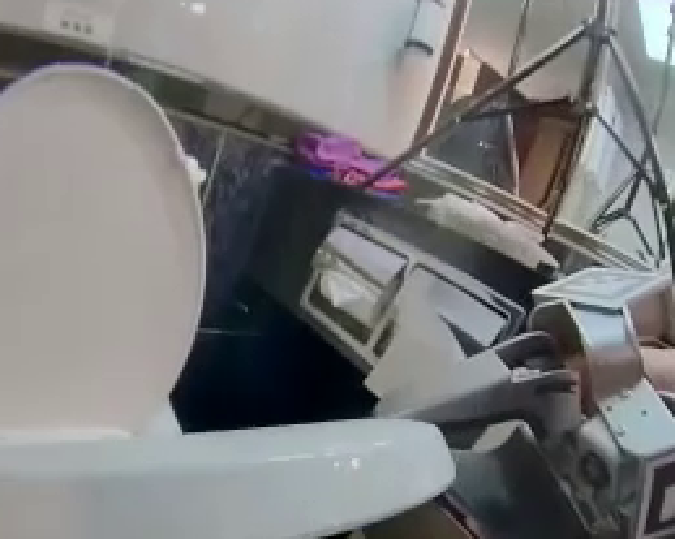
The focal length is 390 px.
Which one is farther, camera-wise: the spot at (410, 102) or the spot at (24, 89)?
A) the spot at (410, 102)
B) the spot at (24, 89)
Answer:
A) the spot at (410, 102)
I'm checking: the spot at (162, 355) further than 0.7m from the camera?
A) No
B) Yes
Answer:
A) No
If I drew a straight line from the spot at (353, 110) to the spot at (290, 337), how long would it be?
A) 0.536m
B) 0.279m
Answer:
A) 0.536m
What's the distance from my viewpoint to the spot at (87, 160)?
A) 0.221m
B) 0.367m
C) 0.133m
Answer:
B) 0.367m
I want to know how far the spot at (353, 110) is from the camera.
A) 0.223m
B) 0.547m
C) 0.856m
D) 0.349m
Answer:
C) 0.856m
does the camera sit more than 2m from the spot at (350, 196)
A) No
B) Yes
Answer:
A) No
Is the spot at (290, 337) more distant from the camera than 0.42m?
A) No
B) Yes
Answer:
B) Yes
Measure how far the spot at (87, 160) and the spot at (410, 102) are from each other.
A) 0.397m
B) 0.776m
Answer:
B) 0.776m
